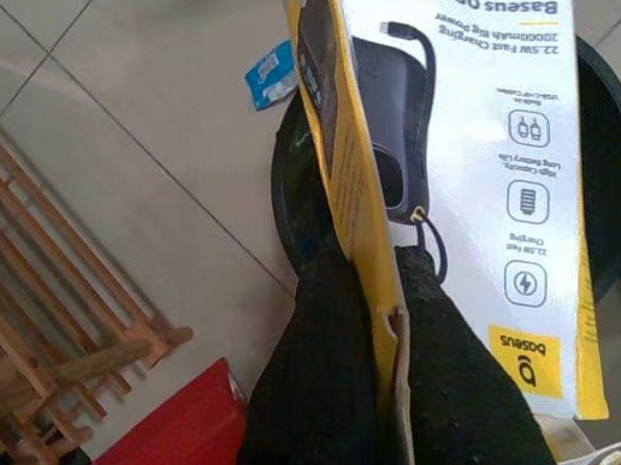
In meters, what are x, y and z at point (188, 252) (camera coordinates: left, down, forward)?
(0.162, 0.028, 0.653)

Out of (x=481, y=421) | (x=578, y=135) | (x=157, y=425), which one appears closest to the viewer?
(x=481, y=421)

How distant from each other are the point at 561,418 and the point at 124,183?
65.4cm

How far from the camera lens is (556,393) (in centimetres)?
10.9

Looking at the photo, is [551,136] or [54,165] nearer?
[551,136]

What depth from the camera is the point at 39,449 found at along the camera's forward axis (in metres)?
0.564

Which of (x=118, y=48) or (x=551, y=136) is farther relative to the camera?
(x=118, y=48)

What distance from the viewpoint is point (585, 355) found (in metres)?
0.113

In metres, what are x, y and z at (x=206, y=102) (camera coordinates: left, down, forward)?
(0.137, -0.171, 0.651)

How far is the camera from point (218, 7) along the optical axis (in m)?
0.644

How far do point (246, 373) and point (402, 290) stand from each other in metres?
0.594

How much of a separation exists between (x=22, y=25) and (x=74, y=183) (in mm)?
244

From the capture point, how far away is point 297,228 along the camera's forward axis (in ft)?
1.257

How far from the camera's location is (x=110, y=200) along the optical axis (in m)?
0.677

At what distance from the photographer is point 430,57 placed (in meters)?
0.129

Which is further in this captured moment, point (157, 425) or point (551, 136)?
point (157, 425)

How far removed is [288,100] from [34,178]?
1.240ft

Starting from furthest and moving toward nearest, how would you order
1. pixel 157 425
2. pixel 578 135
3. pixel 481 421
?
pixel 157 425, pixel 578 135, pixel 481 421

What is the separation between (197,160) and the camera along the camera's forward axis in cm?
65.4

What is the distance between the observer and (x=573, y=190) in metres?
0.121

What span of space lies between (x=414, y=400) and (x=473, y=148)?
81 mm

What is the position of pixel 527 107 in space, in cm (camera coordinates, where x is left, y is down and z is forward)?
(-5.7, -3.3, 12.8)

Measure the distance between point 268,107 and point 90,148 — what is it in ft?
0.850
